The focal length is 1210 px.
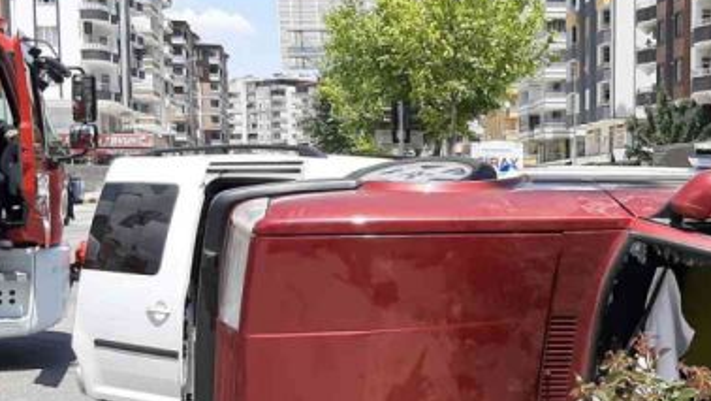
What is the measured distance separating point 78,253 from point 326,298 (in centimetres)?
553

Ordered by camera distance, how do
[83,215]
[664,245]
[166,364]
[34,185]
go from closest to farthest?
1. [664,245]
2. [166,364]
3. [34,185]
4. [83,215]

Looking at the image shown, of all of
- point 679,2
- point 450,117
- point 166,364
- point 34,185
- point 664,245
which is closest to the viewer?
point 664,245

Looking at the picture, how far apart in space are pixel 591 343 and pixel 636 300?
0.25 m

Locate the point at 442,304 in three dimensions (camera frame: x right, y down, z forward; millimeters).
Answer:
(253, 300, 3505)

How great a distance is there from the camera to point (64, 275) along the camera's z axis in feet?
37.7

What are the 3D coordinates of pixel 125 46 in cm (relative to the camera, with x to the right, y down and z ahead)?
(-982, -660, 5442)

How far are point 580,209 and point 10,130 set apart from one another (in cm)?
880

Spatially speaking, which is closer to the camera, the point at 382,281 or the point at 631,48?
the point at 382,281

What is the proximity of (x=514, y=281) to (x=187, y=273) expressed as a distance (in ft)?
13.0

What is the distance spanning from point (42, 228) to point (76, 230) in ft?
68.5

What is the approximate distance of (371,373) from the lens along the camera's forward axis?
3.51 meters

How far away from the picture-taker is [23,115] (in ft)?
37.9

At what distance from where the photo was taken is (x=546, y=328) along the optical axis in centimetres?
351

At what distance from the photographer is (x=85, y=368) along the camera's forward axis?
7.65 meters

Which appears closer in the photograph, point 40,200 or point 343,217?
point 343,217

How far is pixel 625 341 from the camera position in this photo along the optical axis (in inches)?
139

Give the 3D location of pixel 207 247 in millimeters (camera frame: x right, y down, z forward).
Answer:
(-475, 155, 4027)

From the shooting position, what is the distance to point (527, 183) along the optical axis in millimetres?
6066

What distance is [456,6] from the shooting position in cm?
5279

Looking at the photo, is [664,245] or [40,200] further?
[40,200]

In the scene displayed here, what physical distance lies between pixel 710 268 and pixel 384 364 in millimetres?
1024

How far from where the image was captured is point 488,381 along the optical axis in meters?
3.51
